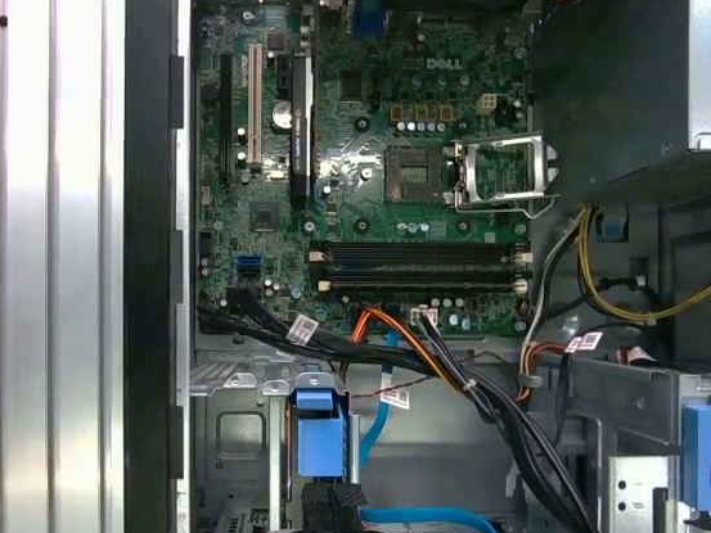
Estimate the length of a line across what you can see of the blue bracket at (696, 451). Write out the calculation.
Real size ≈ 4.6 cm
Opposite edges: (696, 405), (696, 507)
Size in the image = 507 - 405 = 102 px
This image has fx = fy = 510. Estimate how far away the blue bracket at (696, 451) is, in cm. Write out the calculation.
Distance = focal length * real size / size in the image = 510 * 4.6 / 102 = 23.0 cm
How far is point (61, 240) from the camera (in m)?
0.390
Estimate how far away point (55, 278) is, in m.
0.390
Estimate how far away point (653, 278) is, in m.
0.390
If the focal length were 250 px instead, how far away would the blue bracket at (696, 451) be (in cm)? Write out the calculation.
Distance = focal length * real size / size in the image = 250 * 4.6 / 102 = 11.3 cm
